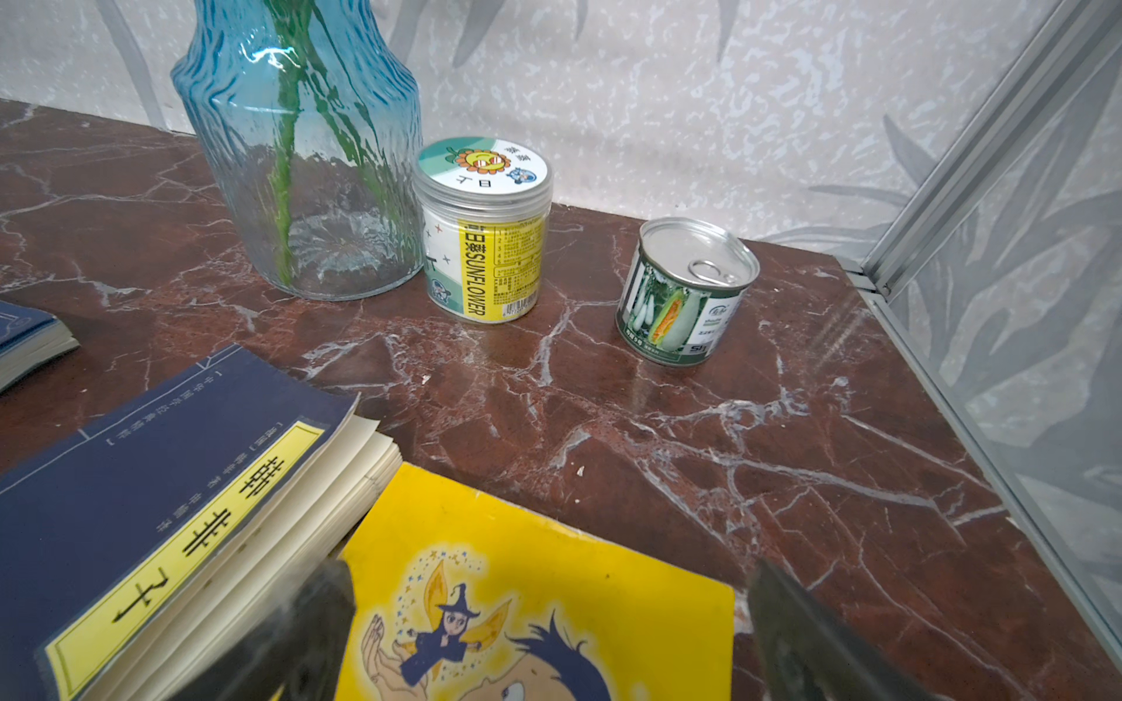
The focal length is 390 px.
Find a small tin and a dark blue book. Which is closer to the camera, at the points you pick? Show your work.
Small tin: pixel (685, 292), depth ≈ 23.2 cm
Dark blue book: pixel (151, 486), depth ≈ 16.2 cm
Compare the depths: 16.2 < 23.2
Closer to the camera: dark blue book
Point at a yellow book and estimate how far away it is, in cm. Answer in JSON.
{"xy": [608, 564], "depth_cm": 15.7}
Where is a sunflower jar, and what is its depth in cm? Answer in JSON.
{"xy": [486, 230], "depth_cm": 22.6}
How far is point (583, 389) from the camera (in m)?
0.242
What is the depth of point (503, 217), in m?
0.225
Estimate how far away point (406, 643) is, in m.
0.136
